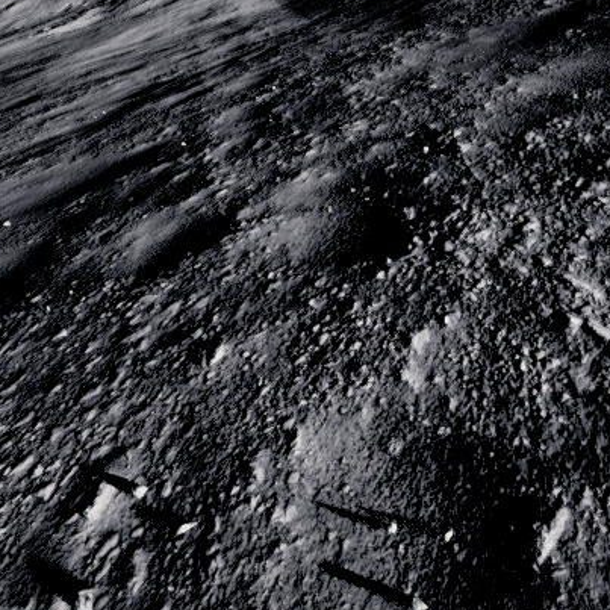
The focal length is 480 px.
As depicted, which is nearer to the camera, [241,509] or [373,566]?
[373,566]

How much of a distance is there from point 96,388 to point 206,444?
615 millimetres

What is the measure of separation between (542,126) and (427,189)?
2.70 ft

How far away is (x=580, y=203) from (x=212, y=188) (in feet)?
7.24

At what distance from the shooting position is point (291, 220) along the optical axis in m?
2.50

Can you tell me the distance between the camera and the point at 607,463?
1.08 metres

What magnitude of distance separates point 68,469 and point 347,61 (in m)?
5.00

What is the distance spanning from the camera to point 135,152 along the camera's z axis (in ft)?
14.8

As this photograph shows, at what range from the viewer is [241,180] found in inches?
125

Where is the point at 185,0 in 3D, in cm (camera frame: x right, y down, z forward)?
(-400, -1039, 1651)

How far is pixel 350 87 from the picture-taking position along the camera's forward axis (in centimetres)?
431

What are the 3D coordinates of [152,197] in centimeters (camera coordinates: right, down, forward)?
(-104, -75, 341)

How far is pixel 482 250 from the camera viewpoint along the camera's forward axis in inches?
71.4

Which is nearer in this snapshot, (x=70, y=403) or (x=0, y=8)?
(x=70, y=403)

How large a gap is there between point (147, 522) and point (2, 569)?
0.40 m

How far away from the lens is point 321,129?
3564 millimetres

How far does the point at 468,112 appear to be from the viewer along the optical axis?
2.99m

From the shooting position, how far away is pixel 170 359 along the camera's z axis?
1865 millimetres

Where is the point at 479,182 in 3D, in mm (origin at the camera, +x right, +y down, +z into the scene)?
(838, -589, 2239)

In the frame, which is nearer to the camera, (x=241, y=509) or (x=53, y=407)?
(x=241, y=509)

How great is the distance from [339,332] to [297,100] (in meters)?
3.38

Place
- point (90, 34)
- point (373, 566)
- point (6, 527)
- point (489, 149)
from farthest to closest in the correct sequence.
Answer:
point (90, 34), point (489, 149), point (6, 527), point (373, 566)

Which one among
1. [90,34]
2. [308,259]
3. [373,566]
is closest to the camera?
[373,566]
